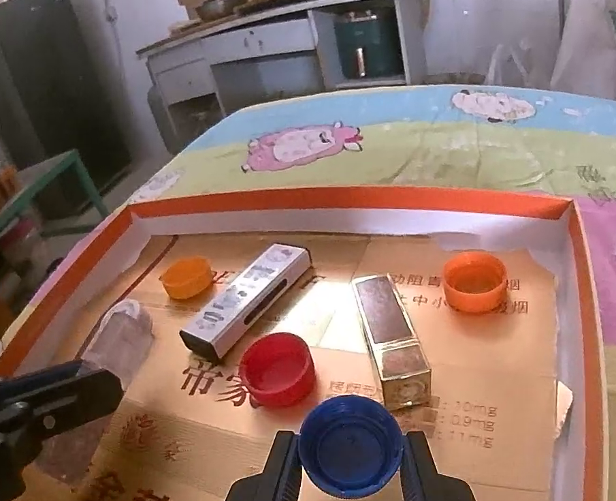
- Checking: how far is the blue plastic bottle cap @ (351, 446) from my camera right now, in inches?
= 4.5
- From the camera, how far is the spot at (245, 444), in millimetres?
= 152
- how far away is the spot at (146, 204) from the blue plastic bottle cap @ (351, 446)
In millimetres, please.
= 249
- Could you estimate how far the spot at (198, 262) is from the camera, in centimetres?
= 24.7
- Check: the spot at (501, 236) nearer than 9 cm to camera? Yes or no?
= No.
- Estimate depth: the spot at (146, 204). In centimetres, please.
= 30.0
